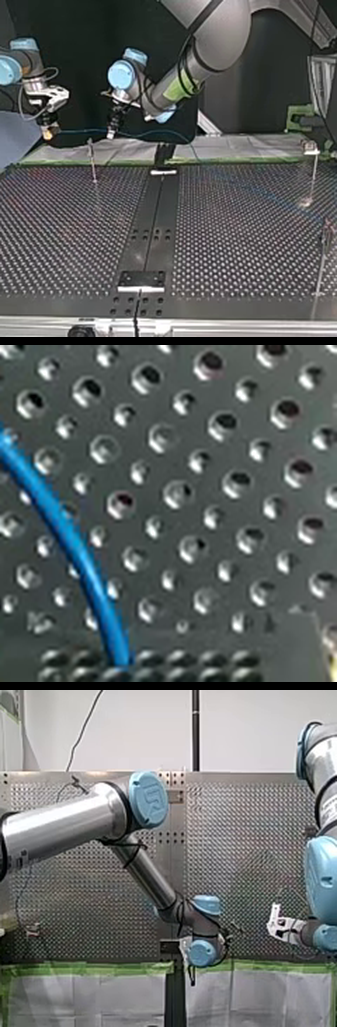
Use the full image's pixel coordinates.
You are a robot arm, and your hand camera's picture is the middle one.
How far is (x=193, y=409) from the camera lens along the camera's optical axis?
0.33 metres

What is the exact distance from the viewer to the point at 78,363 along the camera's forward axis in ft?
1.09

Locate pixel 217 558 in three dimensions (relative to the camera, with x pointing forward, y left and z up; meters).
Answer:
(0.352, -0.016, -0.015)

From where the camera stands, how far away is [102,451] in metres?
0.35

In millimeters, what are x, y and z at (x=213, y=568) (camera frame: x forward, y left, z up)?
(353, -15, -19)

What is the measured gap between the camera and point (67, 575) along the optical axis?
36.4cm

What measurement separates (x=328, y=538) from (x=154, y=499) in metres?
0.06

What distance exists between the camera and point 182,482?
34.3 centimetres

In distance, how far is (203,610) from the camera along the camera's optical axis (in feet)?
1.18

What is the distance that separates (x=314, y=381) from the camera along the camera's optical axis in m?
0.33

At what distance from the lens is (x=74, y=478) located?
13.74 inches

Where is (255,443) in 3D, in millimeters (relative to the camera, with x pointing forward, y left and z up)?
(335, -28, 22)

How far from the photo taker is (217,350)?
0.32 m
